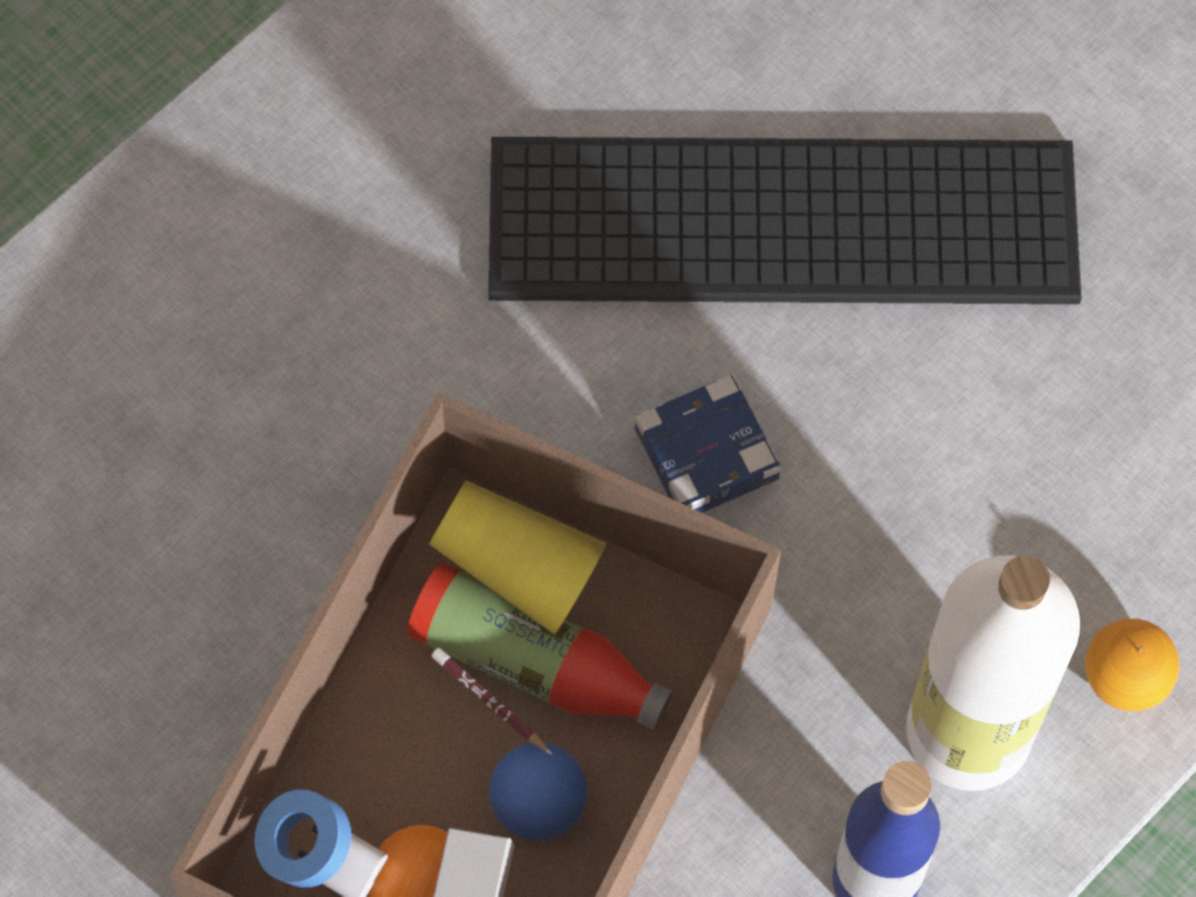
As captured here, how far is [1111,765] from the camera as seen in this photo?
2.293m

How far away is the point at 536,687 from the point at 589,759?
2.64 inches

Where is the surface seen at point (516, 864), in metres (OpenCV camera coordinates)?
(-0.056, 0.285, 2.261)

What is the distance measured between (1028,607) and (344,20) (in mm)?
793

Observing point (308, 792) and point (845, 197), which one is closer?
point (308, 792)

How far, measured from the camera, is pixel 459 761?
2288mm

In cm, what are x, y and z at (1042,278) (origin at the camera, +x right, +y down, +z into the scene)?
(32.5, -12.4, 241.4)

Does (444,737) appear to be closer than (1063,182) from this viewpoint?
Yes

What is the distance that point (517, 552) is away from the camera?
2.220 metres

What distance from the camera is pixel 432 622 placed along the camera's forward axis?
7.460 ft

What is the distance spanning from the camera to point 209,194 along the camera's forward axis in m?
2.454

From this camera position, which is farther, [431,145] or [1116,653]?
[431,145]

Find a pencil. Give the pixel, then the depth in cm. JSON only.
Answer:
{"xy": [488, 699], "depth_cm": 224.1}

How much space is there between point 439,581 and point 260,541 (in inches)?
5.98

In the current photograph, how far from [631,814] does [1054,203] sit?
55.9 cm

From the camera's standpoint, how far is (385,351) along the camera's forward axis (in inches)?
94.79

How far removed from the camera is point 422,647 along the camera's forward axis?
7.610ft

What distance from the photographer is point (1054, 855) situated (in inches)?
89.33
